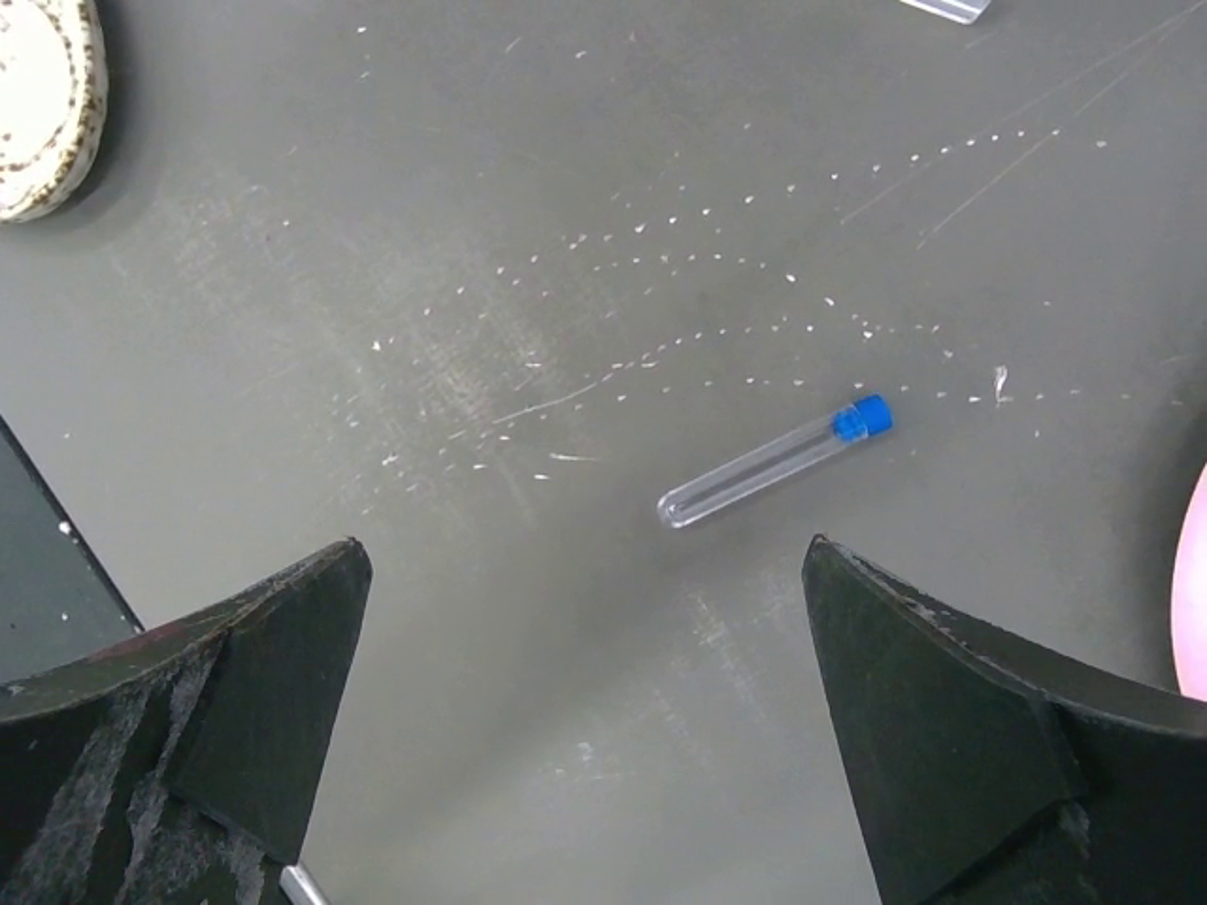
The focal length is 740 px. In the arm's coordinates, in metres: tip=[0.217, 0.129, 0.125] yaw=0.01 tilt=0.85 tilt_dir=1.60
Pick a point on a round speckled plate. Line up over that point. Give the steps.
Round speckled plate: pixel (51, 48)
Spot straight below the gripper: (596, 507)
Error right in the image ~ -0.192 m
Error up in the image ~ 0.161 m
Image right, in the arm's axes = (cos(yaw), sin(yaw)) = (cos(0.01), sin(0.01)) = (1.000, 0.010)
Image up, in the arm's axes = (-sin(yaw), cos(yaw)) = (-0.010, 1.000)
Move = error right * image right + error up * image up = -0.192 * (1.000, 0.010) + 0.161 * (-0.010, 1.000) = (-0.194, 0.159) m
Goal = tip + move = (0.217, 0.129) + (-0.194, 0.159) = (0.023, 0.288) m
Distance to move = sqrt((-0.194)**2 + 0.159**2) = 0.251 m
Lined up already (within 0.02 m)? 0.251 >= 0.02, so no
